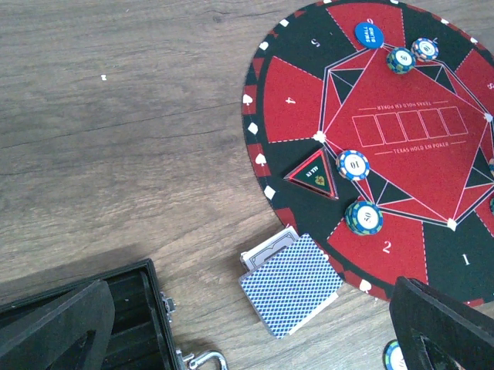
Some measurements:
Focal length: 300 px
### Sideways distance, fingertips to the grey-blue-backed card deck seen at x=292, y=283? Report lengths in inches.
1.6 in right

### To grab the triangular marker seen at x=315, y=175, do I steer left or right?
right

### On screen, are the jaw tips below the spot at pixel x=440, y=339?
no

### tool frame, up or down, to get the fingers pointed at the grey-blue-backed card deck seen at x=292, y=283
down

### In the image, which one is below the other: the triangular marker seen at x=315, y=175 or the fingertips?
the fingertips

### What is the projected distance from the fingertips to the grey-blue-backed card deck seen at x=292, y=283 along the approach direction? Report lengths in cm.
about 15.4 cm

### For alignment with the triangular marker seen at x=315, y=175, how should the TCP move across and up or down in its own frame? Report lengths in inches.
3.1 in right, 2.8 in down

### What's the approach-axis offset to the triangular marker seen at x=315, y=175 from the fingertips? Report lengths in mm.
about 270 mm

